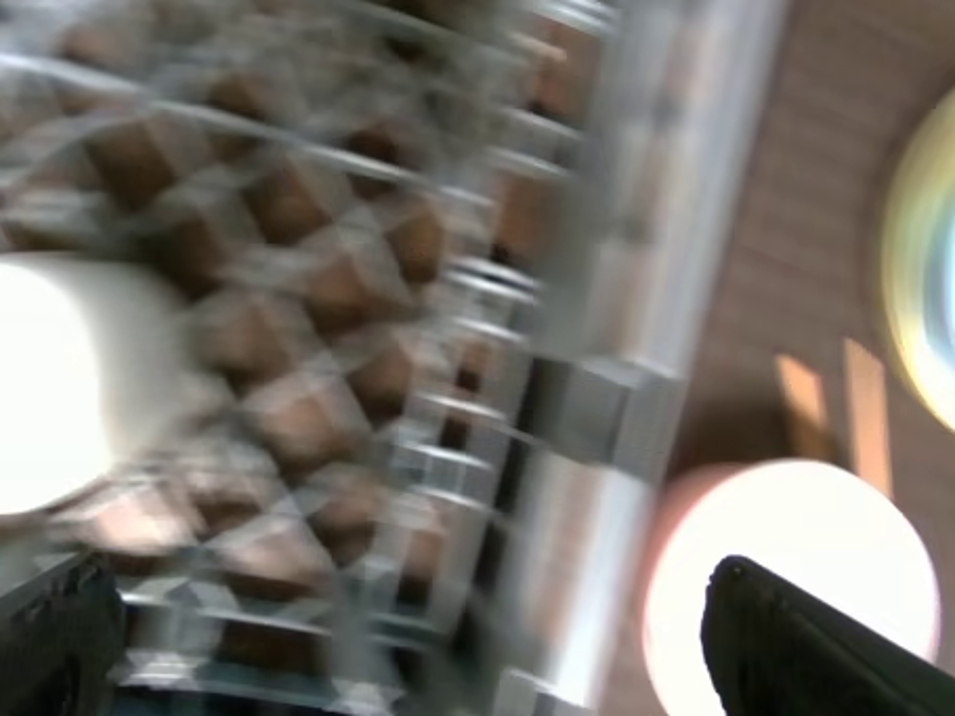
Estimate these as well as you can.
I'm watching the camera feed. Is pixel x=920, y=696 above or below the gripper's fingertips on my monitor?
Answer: below
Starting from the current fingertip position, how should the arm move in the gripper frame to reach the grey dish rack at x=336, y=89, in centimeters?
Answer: left 2.5 cm, up 4.9 cm and forward 19.7 cm
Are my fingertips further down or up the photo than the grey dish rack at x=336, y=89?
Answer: down
